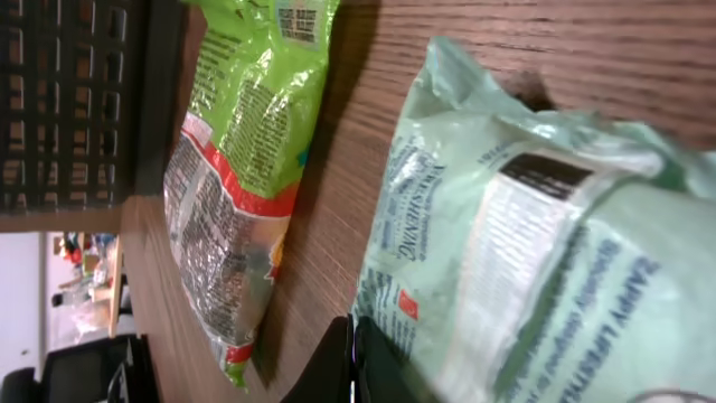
| range to pixel 43,190 | 0.336 m |
| pixel 570,100 distance from viewpoint | 0.071 m |
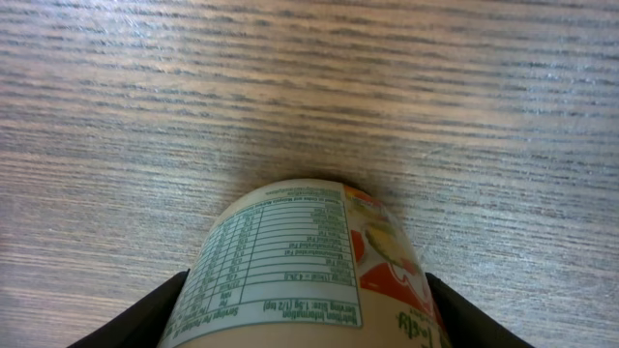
| range to pixel 495,138 | 0.087 m |
| pixel 149,227 distance from viewpoint | 0.109 m |
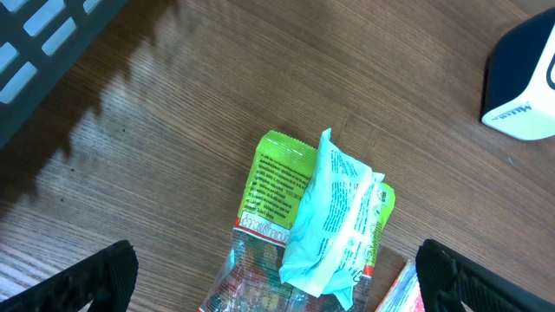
| range to pixel 348,74 | 0.290 m |
| pixel 445,76 distance from viewpoint | 0.327 m |
